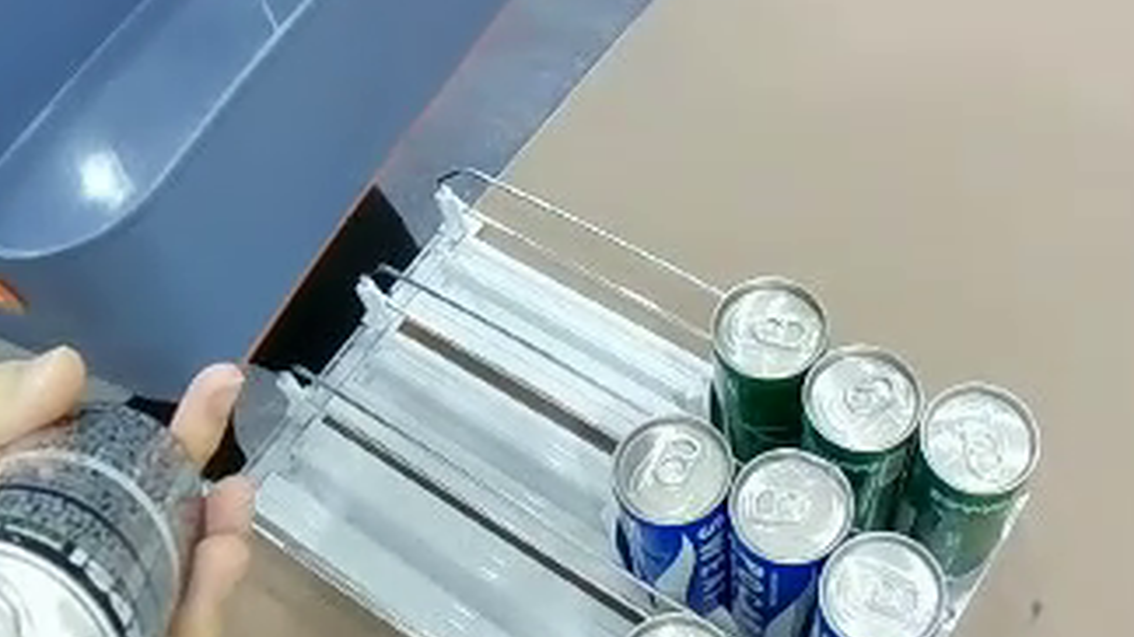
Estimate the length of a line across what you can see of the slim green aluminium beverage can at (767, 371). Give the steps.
Real span ≈ 4.0 cm
Endpoints: (715, 371), (806, 371)
Span in the image = 806 - 715 = 91 px
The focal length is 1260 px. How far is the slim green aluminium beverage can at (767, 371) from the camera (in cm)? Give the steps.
Distance from the camera = focal length * real span / span in the image = 1260 * 4.0 / 91 = 55.4 cm
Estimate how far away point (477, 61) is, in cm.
201.0
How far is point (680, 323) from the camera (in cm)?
71.5
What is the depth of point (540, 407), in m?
0.704
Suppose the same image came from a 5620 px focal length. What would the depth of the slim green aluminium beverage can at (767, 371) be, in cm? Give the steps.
Distance from the camera = focal length * real span / span in the image = 5620 * 4.0 / 91 = 247.0 cm
